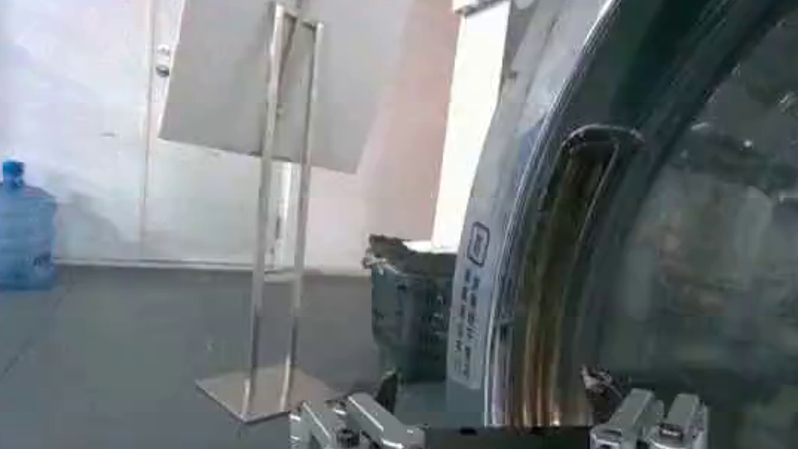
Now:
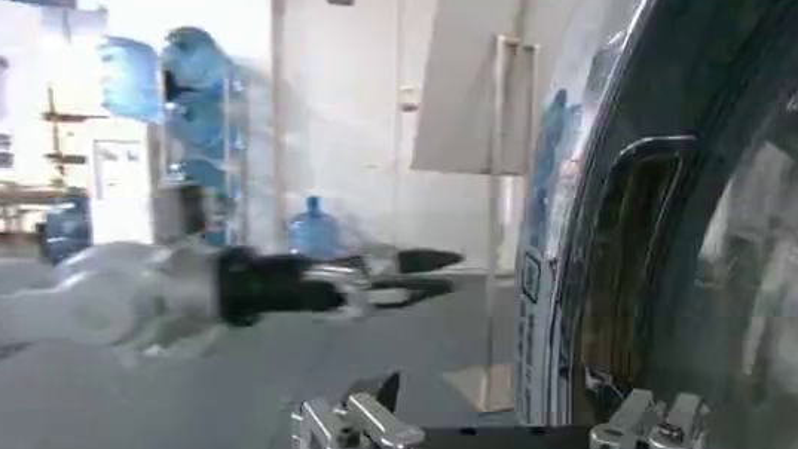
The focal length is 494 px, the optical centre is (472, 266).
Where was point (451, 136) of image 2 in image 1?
[214, 107]
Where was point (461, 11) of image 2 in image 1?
out of view
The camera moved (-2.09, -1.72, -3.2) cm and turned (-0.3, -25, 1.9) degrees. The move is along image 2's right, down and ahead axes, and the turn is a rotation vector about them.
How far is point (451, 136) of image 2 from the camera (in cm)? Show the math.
Same point in image 1: (214, 107)
Lens distortion: small
Corrected for the turn = (214, 107) rotated by (0.3, 25, -1.9) degrees = (445, 127)
Parallax in y = 127 - 136 = -9 px, too small to triangulate
Estimated depth ≈ 134.5 cm
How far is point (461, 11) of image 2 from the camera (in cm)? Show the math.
Same point in image 1: out of view, so can't triangulate
Estimated depth ≈ 123.6 cm
